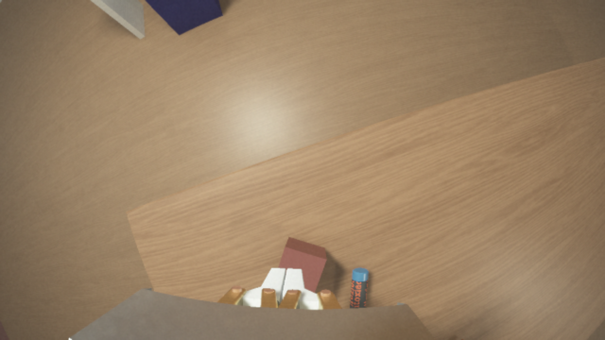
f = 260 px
nearest to cam (the spot at x=575, y=89|the spot at x=257, y=52) - the spot at x=575, y=89
the block at x=304, y=261 / the marker at x=358, y=288 distance - 6.7 centimeters
farthest of the block at x=304, y=261 and the spot at x=109, y=294 - the spot at x=109, y=294
